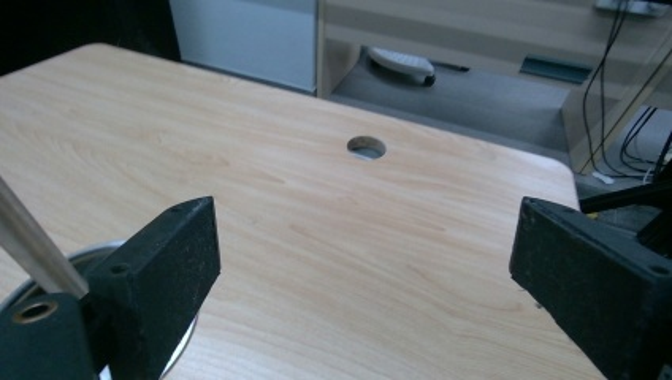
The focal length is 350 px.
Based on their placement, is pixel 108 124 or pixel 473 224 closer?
pixel 473 224

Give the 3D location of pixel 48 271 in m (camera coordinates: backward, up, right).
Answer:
(-0.202, -0.048, -0.169)

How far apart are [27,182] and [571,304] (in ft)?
1.54

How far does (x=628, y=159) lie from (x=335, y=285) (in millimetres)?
1704

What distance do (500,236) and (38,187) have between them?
0.47m

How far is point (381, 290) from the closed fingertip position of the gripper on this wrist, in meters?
0.20

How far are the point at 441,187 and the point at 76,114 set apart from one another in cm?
47.7

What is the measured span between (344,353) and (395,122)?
12.83 inches

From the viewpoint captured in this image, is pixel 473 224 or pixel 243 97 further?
pixel 243 97

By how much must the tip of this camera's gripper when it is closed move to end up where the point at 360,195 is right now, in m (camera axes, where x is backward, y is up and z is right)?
(-0.262, 0.000, 0.019)

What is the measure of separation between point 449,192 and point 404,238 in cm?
9.0

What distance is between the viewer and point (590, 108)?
1248mm

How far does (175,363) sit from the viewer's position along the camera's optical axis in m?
0.24

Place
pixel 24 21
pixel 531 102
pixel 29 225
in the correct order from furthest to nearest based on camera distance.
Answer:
1. pixel 531 102
2. pixel 24 21
3. pixel 29 225

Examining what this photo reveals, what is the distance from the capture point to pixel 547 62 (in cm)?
120.9

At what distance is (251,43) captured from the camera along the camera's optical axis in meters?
1.57

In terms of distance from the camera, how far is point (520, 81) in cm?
201.7

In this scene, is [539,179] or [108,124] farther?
[108,124]

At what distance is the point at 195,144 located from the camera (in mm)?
423

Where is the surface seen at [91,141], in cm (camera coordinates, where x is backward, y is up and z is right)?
(-41.5, 5.8, -29.6)

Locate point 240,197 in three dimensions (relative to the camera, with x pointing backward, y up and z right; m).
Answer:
(-0.362, -0.008, -0.100)

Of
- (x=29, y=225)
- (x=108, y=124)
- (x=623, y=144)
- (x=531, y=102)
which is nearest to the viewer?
(x=29, y=225)

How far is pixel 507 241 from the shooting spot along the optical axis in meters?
0.34

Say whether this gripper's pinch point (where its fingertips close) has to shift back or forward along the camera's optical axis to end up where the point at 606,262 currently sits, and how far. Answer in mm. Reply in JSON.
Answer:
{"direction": "back", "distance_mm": 47}

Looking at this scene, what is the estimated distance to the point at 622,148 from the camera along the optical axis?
1.49 m

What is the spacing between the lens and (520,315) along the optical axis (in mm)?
282

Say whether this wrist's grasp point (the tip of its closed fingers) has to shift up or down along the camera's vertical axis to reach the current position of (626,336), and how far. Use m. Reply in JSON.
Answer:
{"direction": "down", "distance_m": 0.020}
